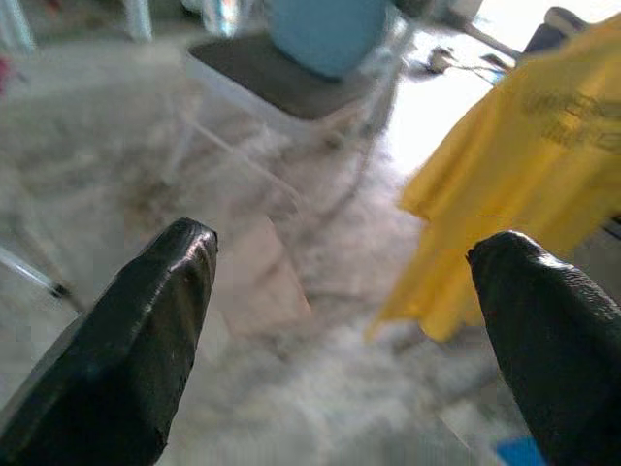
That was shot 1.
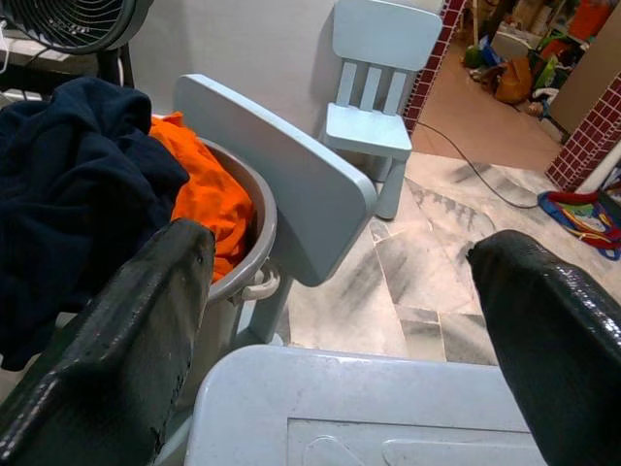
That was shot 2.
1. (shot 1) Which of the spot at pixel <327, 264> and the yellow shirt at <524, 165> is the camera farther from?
The spot at pixel <327, 264>.
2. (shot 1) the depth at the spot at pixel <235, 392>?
0.81 metres.
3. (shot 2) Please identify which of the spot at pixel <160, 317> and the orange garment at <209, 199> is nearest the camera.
The spot at pixel <160, 317>.
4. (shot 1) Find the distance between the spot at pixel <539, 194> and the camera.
0.56 metres.
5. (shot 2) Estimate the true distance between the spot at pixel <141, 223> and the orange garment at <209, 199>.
0.11 metres.
